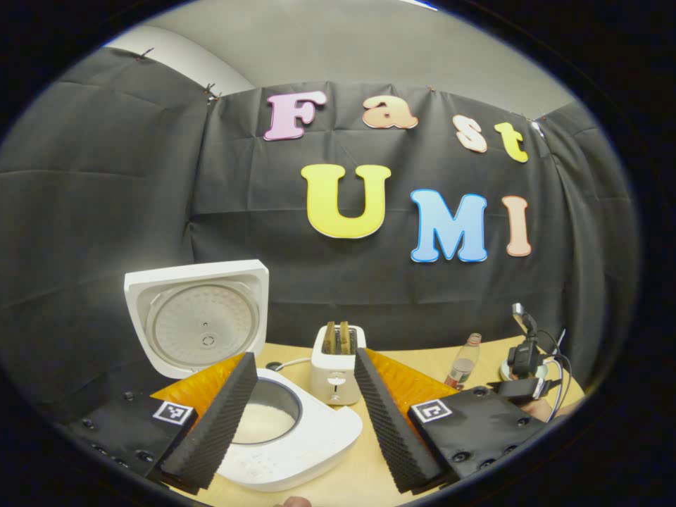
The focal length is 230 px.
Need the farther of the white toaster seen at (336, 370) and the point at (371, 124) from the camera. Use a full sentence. Given the white toaster seen at (336, 370) and the point at (371, 124), the farther one from the lens is the point at (371, 124).
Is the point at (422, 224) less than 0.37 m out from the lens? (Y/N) N
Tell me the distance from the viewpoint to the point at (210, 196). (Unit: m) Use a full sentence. The range from the camera to the point at (210, 196) is 0.835 m.
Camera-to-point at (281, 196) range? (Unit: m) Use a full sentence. The point at (281, 196) sits 0.846 m from the camera.
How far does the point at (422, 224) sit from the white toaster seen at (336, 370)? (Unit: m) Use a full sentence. As the crow flies, the white toaster seen at (336, 370) to the point at (422, 224) is 0.669 m.
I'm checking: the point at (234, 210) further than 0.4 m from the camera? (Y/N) Y
